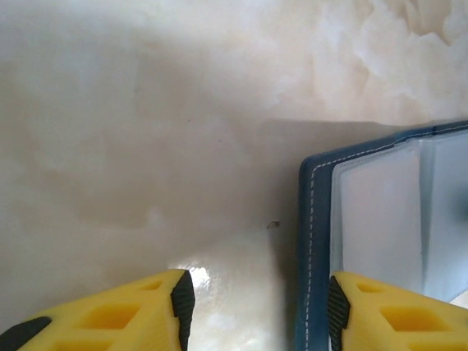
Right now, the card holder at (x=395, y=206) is 7.9 centimetres from the gripper tips.
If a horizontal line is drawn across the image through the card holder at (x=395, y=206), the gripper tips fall below it.
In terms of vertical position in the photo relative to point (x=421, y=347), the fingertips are further up.
